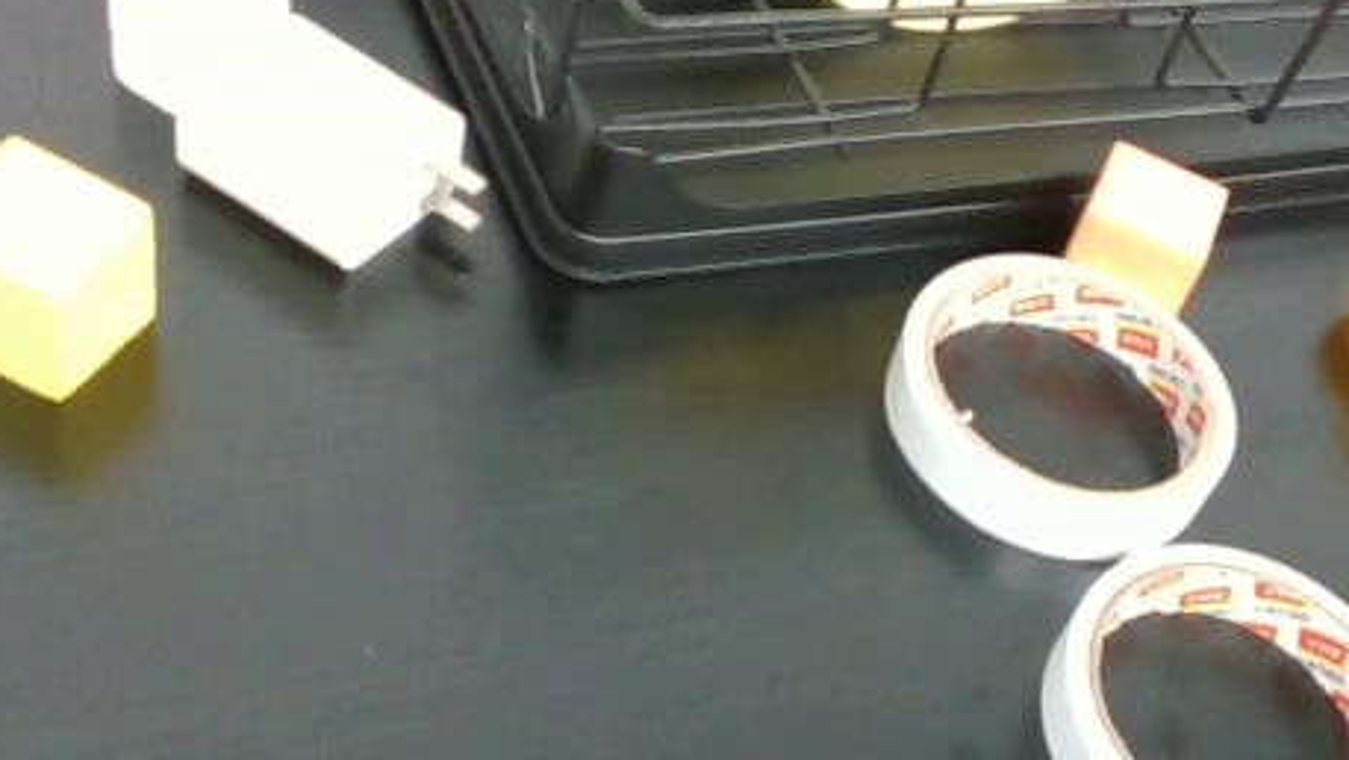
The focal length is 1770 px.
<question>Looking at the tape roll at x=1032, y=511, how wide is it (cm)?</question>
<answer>Looks like 9.3 cm.</answer>
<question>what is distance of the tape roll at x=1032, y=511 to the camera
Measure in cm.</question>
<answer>Roughly 45.2 cm.</answer>
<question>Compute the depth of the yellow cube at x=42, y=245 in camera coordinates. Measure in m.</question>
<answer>The depth is 0.394 m.</answer>
